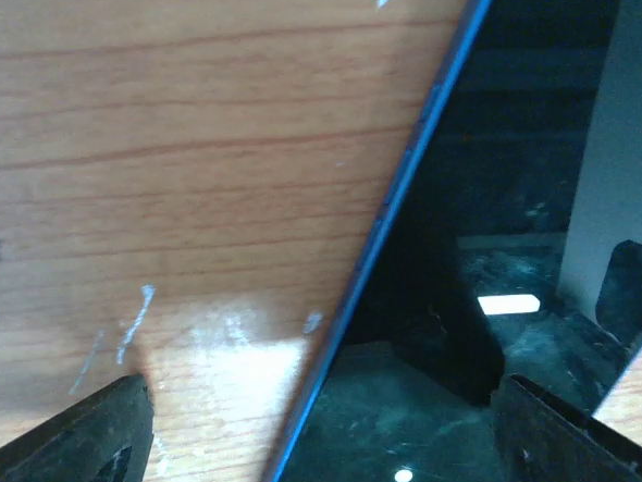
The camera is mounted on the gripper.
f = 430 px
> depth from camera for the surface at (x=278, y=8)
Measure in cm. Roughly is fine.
7 centimeters
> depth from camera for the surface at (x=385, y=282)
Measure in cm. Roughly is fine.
9 centimeters
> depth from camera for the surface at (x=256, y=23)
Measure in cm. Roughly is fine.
7 centimeters
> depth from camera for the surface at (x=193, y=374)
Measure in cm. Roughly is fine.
9 centimeters
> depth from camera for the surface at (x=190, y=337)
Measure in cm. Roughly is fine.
9 centimeters
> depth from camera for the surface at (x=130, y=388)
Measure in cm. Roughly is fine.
9 centimeters
